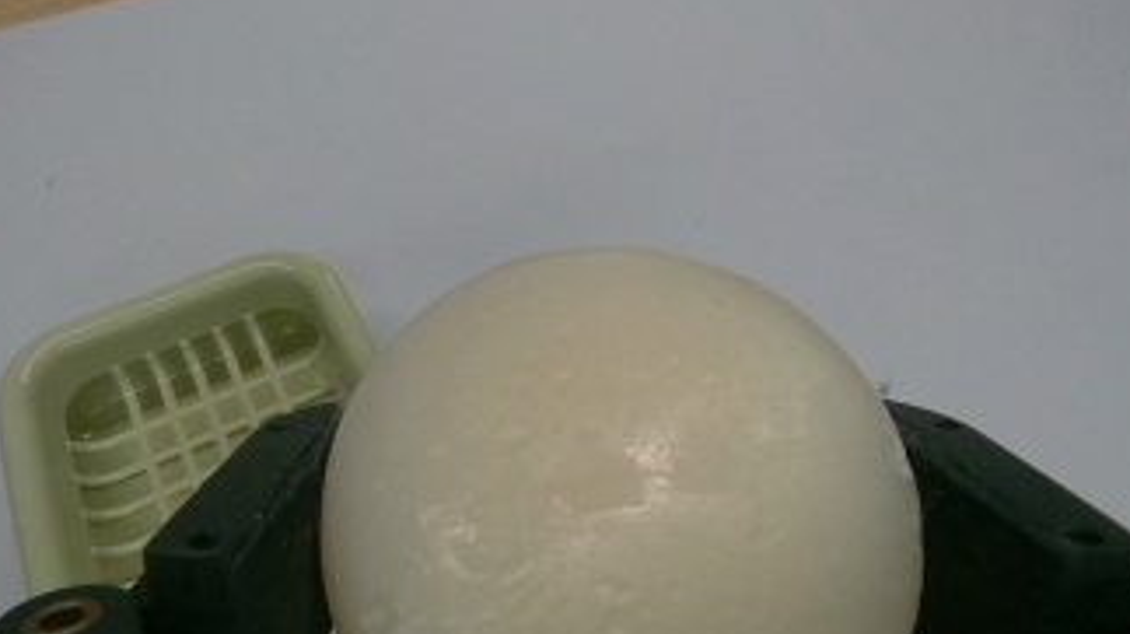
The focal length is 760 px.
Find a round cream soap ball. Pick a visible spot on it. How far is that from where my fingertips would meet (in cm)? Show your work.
Where the fingertips would meet: at (589, 457), depth ≈ 11.4 cm
Round cream soap ball: at (624, 520), depth ≈ 6.9 cm
Forward = object depth - fingertip depth = 6.9 - 11.4 = -4.5 cm
Right of the fingertips ≈ -0.1 cm
Down from the fingertips ≈ 0.3 cm
Distance = √(forward² + right² + down²) = √((-4.5)² + (-0.1)² + 0.3²) = 4.5 cm
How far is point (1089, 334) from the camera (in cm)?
22.4
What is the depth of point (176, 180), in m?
0.249
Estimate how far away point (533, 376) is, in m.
0.076
